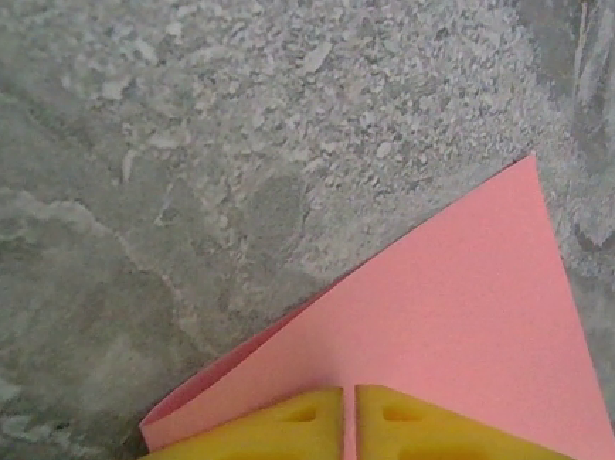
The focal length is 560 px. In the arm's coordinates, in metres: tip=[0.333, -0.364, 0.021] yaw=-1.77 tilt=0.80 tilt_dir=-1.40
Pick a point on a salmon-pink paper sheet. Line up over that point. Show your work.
Salmon-pink paper sheet: pixel (455, 319)
Going straight down, the gripper lands at: (333, 408)
Error right in the picture ~ 0.032 m
Error up in the picture ~ 0.008 m
Picture right, in the arm's axes = (cos(yaw), sin(yaw)) = (cos(-1.77), sin(-1.77)) = (-0.198, -0.980)
Picture up, in the arm's axes = (-sin(yaw), cos(yaw)) = (0.980, -0.198)
Move = error right * picture right + error up * picture up = 0.032 * (-0.198, -0.980) + 0.008 * (0.980, -0.198) = (0.002, -0.033) m
New position = tip + move = (0.333, -0.364) + (0.002, -0.033) = (0.335, -0.397) m
Distance to move = sqrt(0.002**2 + (-0.033)**2) = 0.033 m
Lined up before the move (within 0.02 m)? 0.033 >= 0.02, so no
